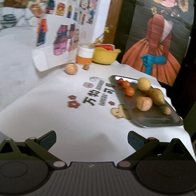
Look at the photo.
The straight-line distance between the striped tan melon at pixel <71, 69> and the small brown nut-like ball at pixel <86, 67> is 11.2 centimeters.
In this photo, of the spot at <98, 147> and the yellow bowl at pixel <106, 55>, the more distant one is the yellow bowl at pixel <106, 55>.
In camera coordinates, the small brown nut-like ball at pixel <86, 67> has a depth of 49.5 centimeters.
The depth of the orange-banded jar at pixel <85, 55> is 52.2 centimeters.
